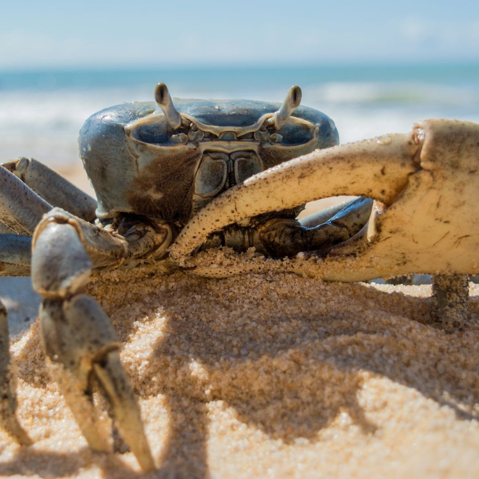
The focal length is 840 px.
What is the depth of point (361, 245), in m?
0.255
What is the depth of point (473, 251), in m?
0.240
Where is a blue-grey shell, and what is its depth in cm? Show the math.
Location: (167, 164)
Opposite edges: (86, 170), (330, 120)
Apparent span = √((330 − 86)² + (170 − 120)²) = 249 px
Actual span ≈ 8.2 cm
Distance from the camera = focal length × actual span / apparent span = 840 × 8.2 / 249 = 27.7 cm
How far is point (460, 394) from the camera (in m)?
0.218
